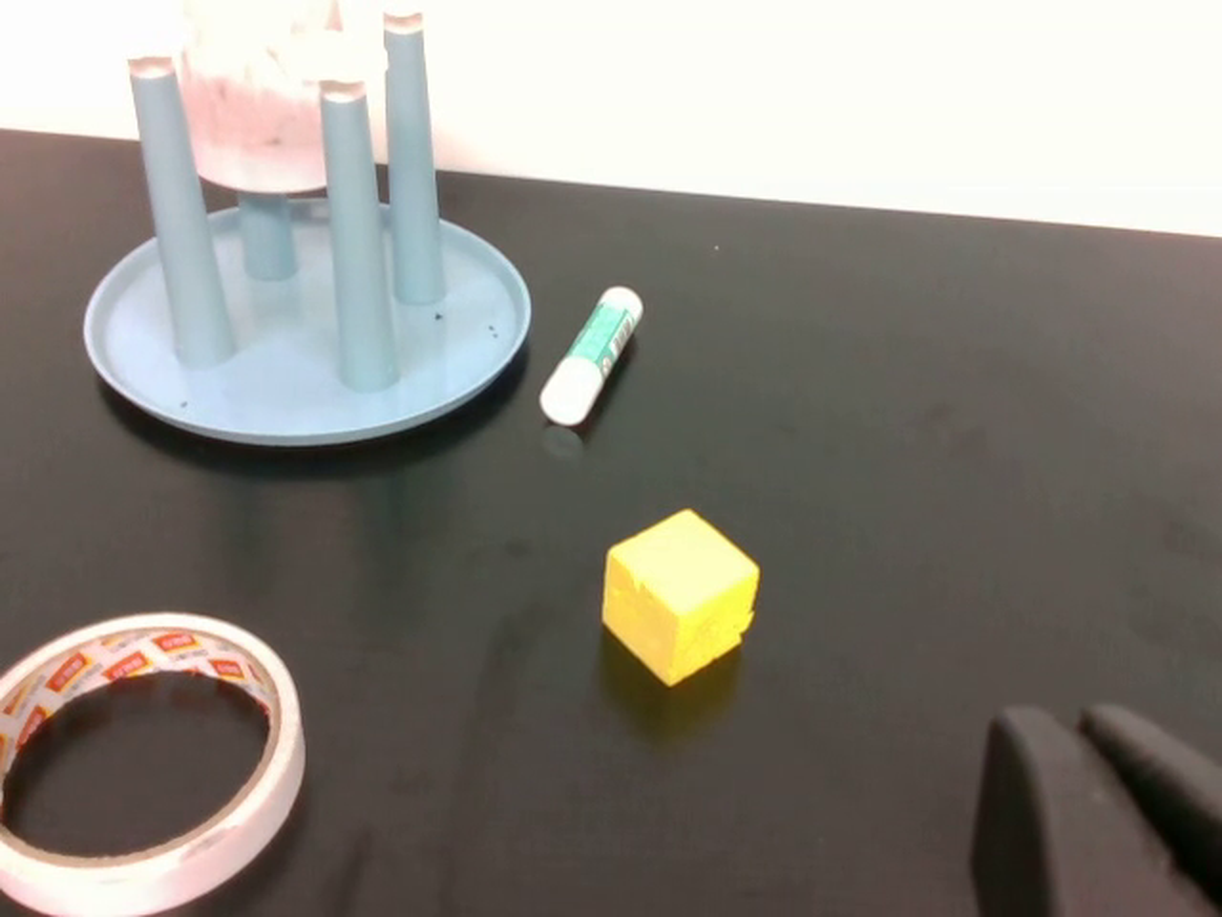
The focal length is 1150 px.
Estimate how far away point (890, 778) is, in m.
0.359
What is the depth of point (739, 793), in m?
0.349
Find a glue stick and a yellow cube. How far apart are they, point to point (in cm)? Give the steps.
Glue stick: pixel (569, 392), depth ~ 48.1 cm
Yellow cube: pixel (680, 583), depth ~ 36.8 cm
Offset in the image plane ~ 7.9 cm
Depth offset = 48.1 - 36.8 = 11.3 cm
Straight-line distance = sqrt(offset in the image plane**2 + depth offset**2) = sqrt(7.9**2 + 11.3**2) = 13.8 cm
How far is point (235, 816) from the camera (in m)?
0.309
